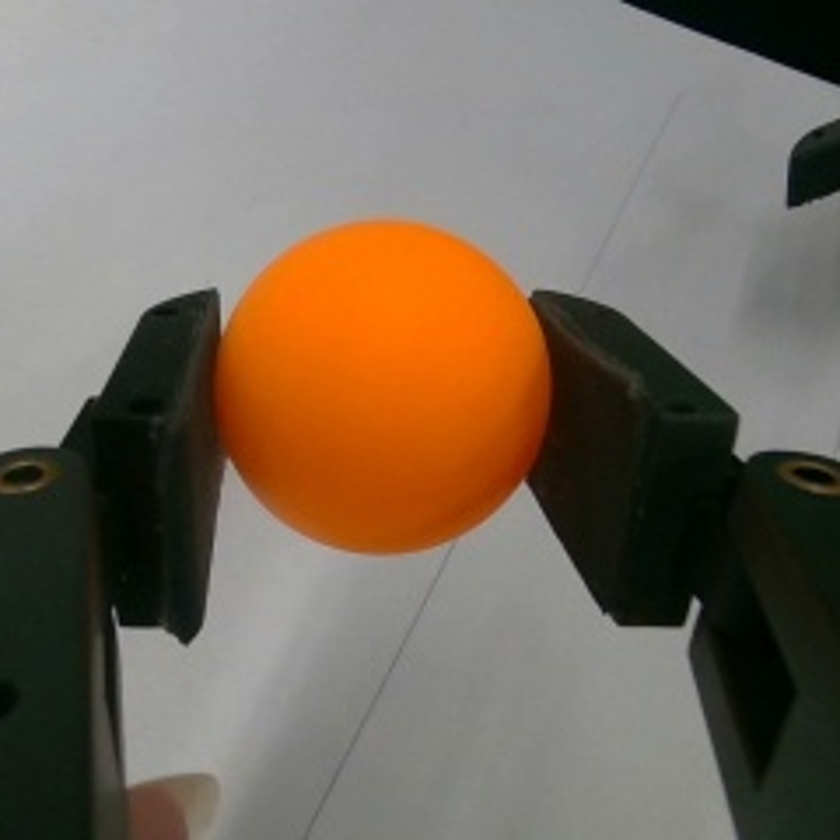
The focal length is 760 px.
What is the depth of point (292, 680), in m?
0.175
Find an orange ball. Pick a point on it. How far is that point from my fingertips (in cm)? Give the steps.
Where the fingertips would meet: pixel (358, 387), depth ≈ 10.8 cm
Orange ball: pixel (383, 376), depth ≈ 8.9 cm
Forward = object depth - fingertip depth = 8.9 - 10.8 = -1.9 cm
Right of the fingertips ≈ 0.2 cm
Down from the fingertips ≈ -0.1 cm
Distance = √(forward² + right² + down²) = √((-1.9)² + 0.2² + (-0.1)²) = 1.9 cm
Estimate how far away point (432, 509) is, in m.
0.094
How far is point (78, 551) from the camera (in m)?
0.066
